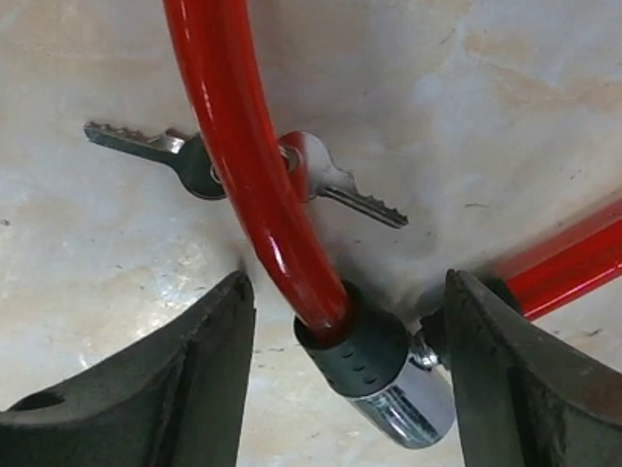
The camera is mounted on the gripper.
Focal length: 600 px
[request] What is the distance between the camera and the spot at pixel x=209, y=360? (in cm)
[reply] 10.6 centimetres
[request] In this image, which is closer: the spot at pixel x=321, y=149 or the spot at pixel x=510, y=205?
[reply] The spot at pixel x=321, y=149
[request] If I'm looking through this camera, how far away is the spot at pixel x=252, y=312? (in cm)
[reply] 14.9 centimetres
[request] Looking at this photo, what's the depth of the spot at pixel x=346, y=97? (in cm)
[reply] 12.2 centimetres
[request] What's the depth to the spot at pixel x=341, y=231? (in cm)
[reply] 14.6 centimetres
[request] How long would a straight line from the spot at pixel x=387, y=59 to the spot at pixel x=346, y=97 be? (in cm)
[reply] 1.1 centimetres
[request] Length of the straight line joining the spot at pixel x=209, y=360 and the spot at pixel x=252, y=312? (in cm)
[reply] 4.4 centimetres
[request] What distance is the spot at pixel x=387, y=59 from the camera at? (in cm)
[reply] 11.7 centimetres
